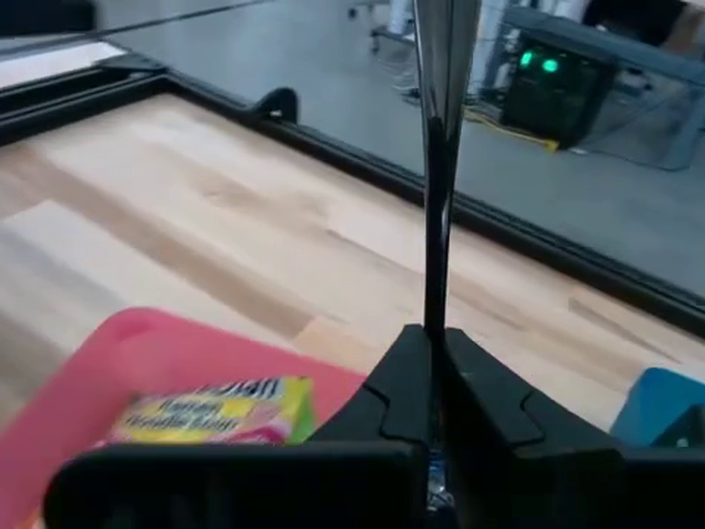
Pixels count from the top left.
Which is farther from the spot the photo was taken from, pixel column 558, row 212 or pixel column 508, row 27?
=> Pixel column 508, row 27
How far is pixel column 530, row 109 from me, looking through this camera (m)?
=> 2.71 m
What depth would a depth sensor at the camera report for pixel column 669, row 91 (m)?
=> 3.01 m
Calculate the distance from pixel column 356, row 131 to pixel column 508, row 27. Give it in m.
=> 1.10 m
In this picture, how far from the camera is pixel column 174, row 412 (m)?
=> 0.26 m
